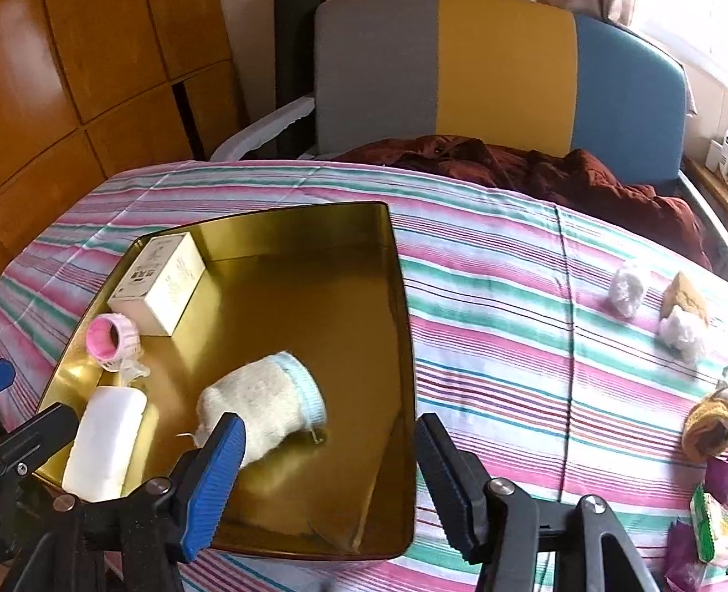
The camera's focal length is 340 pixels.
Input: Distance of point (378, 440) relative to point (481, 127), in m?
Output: 0.873 m
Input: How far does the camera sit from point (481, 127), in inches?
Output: Approximately 31.8 in.
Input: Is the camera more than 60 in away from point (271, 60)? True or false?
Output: False.
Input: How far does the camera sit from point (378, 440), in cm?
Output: That's 20.5 cm.
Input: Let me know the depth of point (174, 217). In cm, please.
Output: It's about 43.8 cm away.
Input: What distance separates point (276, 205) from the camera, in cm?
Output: Around 42.2 cm.
